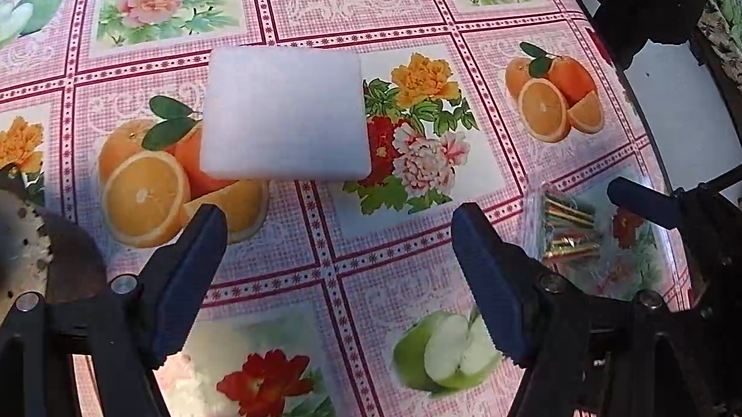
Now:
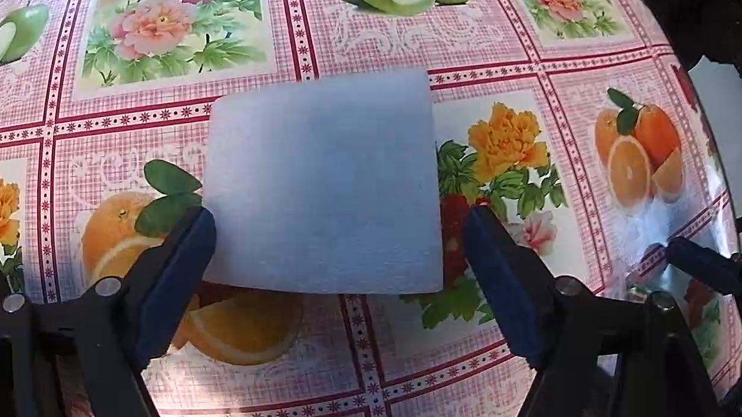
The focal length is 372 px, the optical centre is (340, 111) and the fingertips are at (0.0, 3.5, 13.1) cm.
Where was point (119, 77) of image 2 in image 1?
[128, 40]
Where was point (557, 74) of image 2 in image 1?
[470, 32]
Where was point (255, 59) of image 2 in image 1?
[231, 24]
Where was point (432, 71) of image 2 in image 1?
[362, 31]
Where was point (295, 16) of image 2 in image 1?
out of view
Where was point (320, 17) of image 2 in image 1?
out of view
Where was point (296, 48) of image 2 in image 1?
[260, 16]
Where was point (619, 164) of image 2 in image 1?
[531, 100]
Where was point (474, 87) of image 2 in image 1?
[396, 42]
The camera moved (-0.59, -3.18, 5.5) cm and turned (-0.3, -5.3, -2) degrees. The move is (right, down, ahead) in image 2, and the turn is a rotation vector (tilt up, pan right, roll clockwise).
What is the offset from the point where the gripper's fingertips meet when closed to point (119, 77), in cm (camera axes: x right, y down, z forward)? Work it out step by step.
Same point in image 1: (128, 40)
Lens distortion: too large to triangulate
Estimated depth ≈ 14.6 cm
Right of the camera ≈ -9.9 cm
Down from the camera ≈ -1.5 cm
Offset = (right, down, depth) - fingertips = (-9.9, -1.5, 14.6) - (0.0, 3.5, 13.1) = (-9.9, -5.0, 1.5) cm
Is that point where the fingertips would close? no
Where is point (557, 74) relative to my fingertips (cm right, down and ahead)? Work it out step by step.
Same point in image 1: (470, 32)
Lens distortion: too large to triangulate
Estimated depth ≈ 18.2 cm
Right of the camera ≈ 12.2 cm
Down from the camera ≈ -2.1 cm
Offset = (right, down, depth) - fingertips = (12.2, -2.1, 18.2) - (0.0, 3.5, 13.1) = (12.2, -5.6, 5.1) cm
Is that point where the fingertips would close? no
